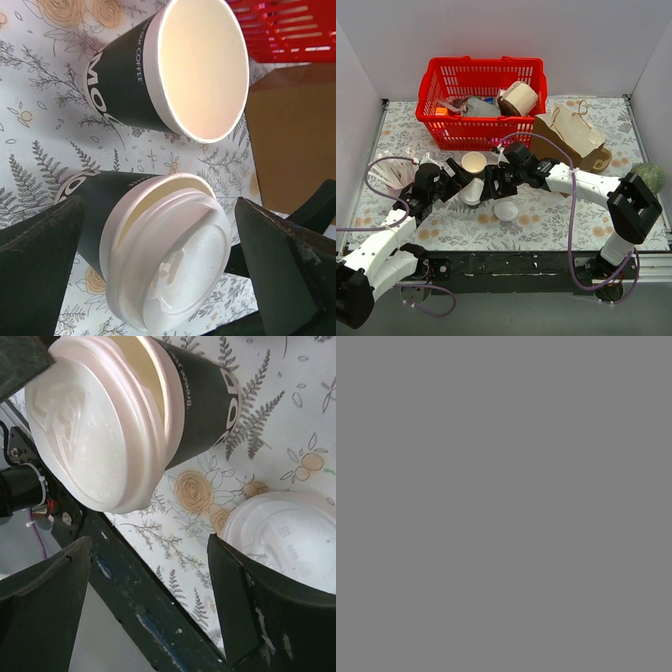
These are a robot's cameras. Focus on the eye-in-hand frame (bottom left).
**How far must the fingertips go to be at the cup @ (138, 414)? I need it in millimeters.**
~69mm

